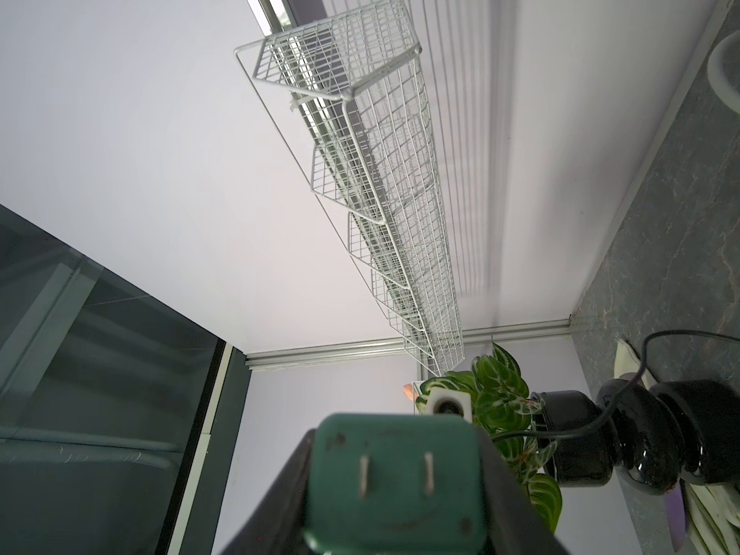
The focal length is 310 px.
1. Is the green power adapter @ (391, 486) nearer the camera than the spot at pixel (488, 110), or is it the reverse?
green power adapter @ (391, 486)
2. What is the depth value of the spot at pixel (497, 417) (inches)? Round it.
11
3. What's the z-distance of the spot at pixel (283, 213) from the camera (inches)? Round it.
20
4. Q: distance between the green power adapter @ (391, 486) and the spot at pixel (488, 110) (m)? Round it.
0.40
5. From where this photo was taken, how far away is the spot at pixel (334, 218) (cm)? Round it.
50
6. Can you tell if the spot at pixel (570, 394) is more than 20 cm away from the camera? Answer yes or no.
Yes.
